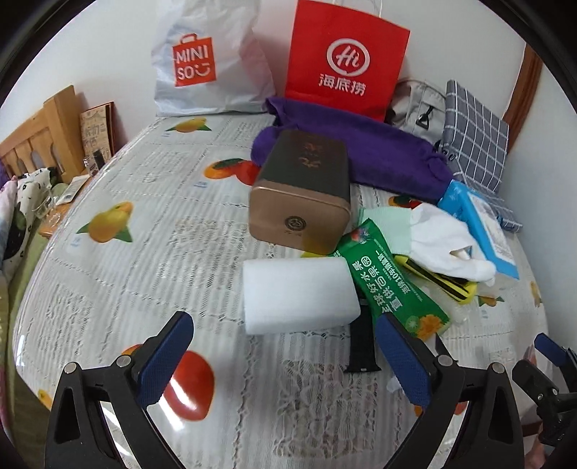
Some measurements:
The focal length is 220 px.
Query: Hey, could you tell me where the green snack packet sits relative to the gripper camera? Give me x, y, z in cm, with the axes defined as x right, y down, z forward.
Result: (8.3, 3.3, 16.0)
